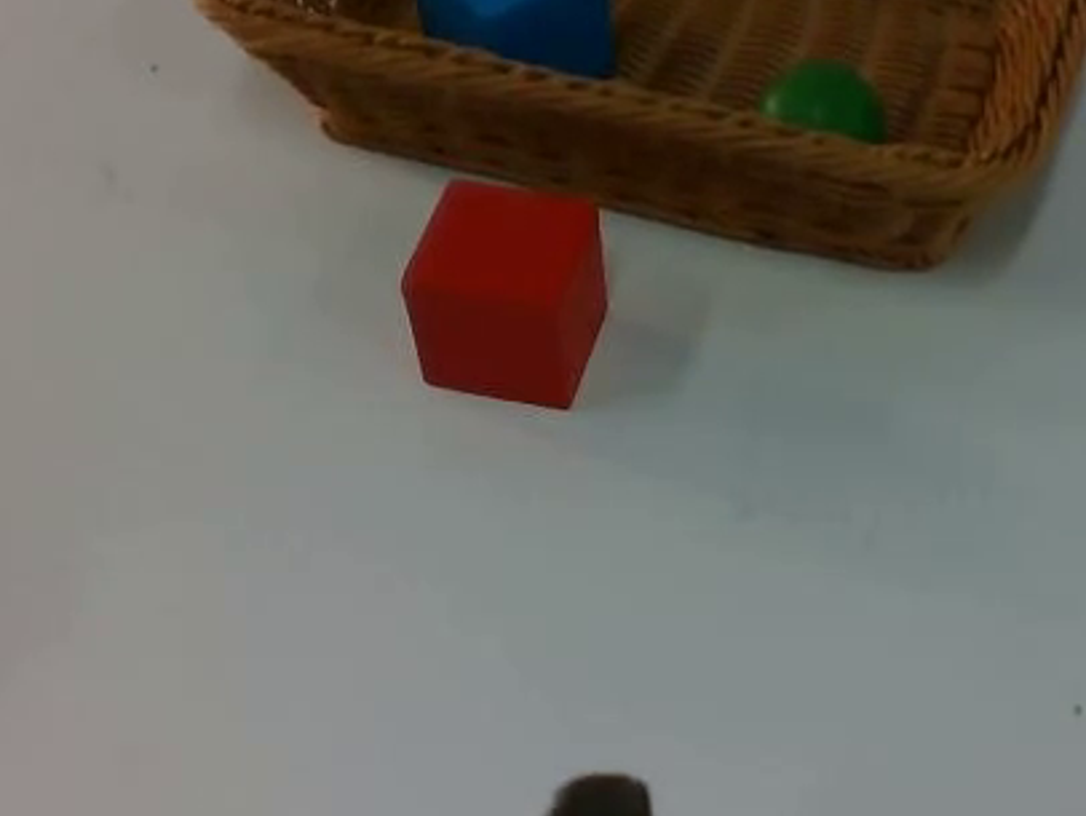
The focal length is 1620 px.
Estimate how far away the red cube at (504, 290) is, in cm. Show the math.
Physical span: about 6.5 cm
Opposite edges: (486, 393), (523, 190)
Span in pixels = sqrt((523 - 486)^2 + (393 - 190)^2) = 206 px
Depth = focal length * physical span / span in pixels = 1620 * 6.5 / 206 = 51.1 cm
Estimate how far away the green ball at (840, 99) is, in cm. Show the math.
Physical span: about 3.7 cm
Opposite edges: (773, 84), (883, 109)
Span in pixels = sqrt((883 - 773)^2 + (109 - 84)^2) = 113 px
Depth = focal length * physical span / span in pixels = 1620 * 3.7 / 113 = 53.0 cm
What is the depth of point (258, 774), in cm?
43.9
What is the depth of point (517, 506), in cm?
49.5
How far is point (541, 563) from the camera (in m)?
0.482
